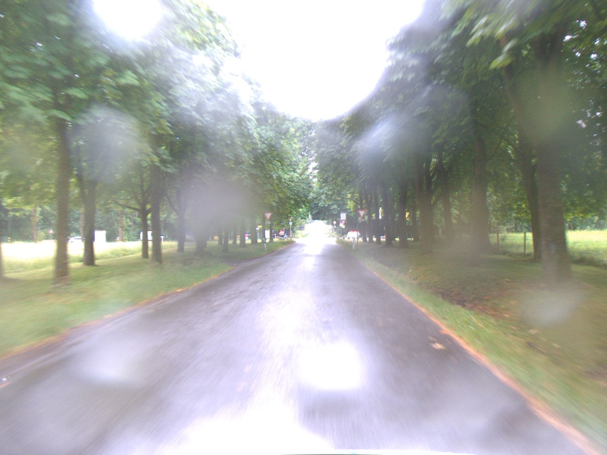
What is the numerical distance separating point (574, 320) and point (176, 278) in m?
10.9

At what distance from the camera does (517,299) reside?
14.6 metres

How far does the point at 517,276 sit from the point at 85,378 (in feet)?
51.3

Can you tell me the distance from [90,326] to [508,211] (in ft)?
101

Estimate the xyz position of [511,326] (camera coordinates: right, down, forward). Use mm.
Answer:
(4015, 1819, 11655)

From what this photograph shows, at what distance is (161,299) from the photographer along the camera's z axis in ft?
48.3

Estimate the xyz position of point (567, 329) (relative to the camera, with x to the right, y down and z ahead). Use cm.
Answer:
(465, 171, 1061)

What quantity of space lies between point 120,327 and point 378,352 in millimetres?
4668

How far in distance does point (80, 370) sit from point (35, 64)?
403 inches

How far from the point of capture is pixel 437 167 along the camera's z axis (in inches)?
2283

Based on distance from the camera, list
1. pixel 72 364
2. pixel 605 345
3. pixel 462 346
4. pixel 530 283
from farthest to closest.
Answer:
1. pixel 530 283
2. pixel 605 345
3. pixel 462 346
4. pixel 72 364

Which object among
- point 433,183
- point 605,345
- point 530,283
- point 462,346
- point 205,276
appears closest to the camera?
point 462,346

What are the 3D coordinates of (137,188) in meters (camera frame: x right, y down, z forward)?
(-10.46, -2.36, 39.22)

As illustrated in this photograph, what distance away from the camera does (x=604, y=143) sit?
2615cm

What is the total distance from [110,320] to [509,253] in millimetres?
29374

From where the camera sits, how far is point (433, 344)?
26.4 feet

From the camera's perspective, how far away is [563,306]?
12.2 meters

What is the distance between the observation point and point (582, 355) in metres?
9.15

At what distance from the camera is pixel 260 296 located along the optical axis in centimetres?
1396

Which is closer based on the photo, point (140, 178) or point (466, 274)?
point (466, 274)

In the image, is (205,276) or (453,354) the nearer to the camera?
(453,354)

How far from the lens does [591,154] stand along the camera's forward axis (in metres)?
30.9

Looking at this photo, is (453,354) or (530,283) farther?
(530,283)
